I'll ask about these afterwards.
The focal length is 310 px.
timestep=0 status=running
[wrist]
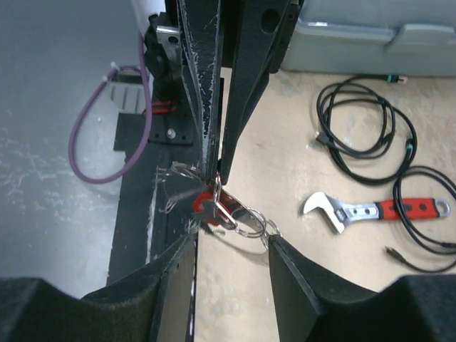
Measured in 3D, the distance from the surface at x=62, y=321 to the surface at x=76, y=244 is 41.3 cm.
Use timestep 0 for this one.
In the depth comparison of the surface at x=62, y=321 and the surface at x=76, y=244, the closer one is the surface at x=62, y=321.
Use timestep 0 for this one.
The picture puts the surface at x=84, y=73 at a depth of 50.2 cm.
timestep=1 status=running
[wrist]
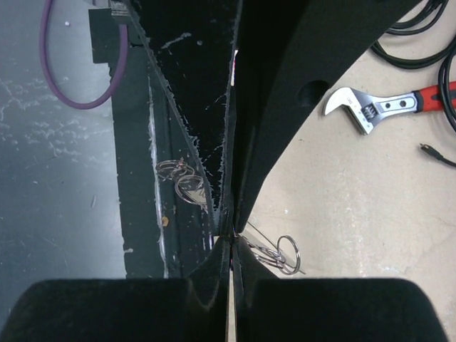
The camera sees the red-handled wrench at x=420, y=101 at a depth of 38.9 cm.
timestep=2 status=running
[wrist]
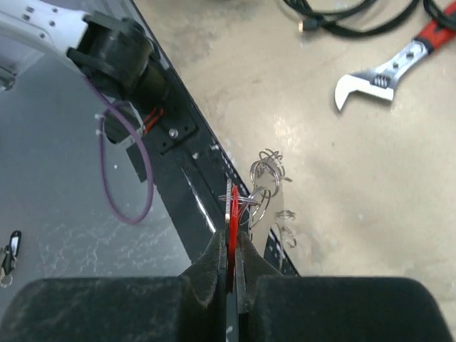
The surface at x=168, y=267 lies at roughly 41.4 cm from the camera.
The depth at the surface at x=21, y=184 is 55.2 cm.
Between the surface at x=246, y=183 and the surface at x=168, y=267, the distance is 15.4 cm.
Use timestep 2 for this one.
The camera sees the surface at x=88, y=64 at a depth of 35.7 cm.
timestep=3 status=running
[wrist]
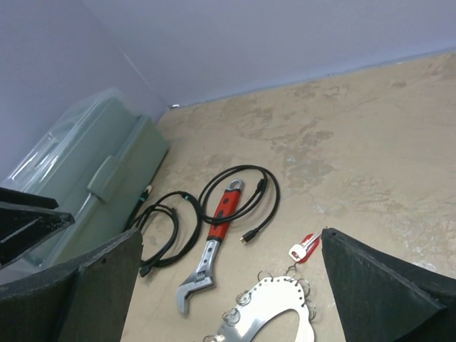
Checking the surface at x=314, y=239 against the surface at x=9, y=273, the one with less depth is the surface at x=314, y=239.
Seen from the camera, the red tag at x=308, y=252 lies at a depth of 43.1 cm.
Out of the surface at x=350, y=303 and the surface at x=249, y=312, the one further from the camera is the surface at x=249, y=312.
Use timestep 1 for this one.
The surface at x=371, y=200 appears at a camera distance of 40.3 cm.
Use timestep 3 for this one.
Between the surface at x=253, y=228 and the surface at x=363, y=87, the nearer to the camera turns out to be the surface at x=253, y=228.
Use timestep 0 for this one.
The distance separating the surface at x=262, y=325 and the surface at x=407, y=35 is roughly 47.5 cm.
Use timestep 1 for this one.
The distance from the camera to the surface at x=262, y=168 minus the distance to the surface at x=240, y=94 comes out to 2.1 cm.
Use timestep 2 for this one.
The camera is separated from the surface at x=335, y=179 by 37.2 cm.
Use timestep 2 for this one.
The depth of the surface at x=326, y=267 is 35.1 cm.
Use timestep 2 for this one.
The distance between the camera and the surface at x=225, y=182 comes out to 42.1 cm.
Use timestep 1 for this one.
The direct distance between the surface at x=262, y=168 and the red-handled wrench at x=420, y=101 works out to 38.0 cm.
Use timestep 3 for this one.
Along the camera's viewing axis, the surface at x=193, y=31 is 78.5 cm out.
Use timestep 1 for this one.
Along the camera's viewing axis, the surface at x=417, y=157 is 40.5 cm out.
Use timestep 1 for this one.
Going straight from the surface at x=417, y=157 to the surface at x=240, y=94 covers 40.7 cm.
